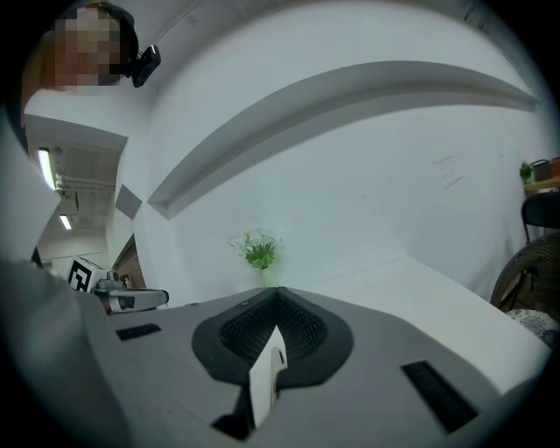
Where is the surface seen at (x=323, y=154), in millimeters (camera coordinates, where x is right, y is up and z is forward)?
(171, 269, 476)

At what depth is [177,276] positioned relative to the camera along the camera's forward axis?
77.5cm

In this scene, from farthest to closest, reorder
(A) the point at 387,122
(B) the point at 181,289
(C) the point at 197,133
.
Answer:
(B) the point at 181,289 → (C) the point at 197,133 → (A) the point at 387,122

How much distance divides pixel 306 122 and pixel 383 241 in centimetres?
58.1

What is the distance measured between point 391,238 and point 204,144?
87.7 cm

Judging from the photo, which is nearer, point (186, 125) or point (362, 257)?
point (362, 257)

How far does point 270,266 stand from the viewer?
0.511 m

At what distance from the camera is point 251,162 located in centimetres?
58.3

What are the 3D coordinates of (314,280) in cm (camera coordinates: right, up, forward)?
(14.0, -23.8, 50.5)

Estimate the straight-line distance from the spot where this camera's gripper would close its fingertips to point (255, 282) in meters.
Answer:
0.560

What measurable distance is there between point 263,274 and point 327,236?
28.5 cm

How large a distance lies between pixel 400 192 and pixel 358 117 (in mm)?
349

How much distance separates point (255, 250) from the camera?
448 mm

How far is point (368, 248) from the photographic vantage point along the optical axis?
17.11 inches

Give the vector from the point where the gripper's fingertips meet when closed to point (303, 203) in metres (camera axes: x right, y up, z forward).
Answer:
(0.097, 0.128, 0.405)

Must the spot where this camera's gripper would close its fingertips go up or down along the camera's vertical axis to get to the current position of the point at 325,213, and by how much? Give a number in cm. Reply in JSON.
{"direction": "up", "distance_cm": 8.8}

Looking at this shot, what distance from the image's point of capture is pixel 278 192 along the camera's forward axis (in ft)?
1.784

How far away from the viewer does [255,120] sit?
481mm

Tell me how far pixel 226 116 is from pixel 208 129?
102mm

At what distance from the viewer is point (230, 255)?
0.643 m

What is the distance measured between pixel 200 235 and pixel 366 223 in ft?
2.757

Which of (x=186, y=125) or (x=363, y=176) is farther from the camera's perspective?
(x=186, y=125)

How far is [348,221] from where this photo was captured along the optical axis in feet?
1.501

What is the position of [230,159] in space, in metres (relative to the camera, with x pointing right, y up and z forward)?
(-0.257, 0.325, 0.623)

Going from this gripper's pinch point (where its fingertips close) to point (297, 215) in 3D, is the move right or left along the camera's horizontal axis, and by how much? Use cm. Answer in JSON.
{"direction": "right", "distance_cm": 7.4}

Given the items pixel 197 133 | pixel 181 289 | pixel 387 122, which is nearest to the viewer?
pixel 387 122

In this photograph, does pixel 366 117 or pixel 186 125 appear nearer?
pixel 366 117
